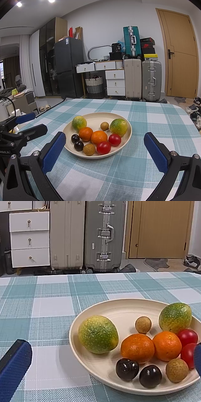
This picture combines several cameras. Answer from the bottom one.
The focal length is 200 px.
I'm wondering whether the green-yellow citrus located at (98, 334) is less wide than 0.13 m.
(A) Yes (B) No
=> (A) Yes
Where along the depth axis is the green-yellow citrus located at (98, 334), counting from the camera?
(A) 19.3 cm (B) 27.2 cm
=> (B) 27.2 cm
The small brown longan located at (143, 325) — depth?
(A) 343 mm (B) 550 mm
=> (A) 343 mm
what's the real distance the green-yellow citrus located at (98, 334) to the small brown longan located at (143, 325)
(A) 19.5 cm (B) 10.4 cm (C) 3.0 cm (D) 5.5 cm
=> (B) 10.4 cm
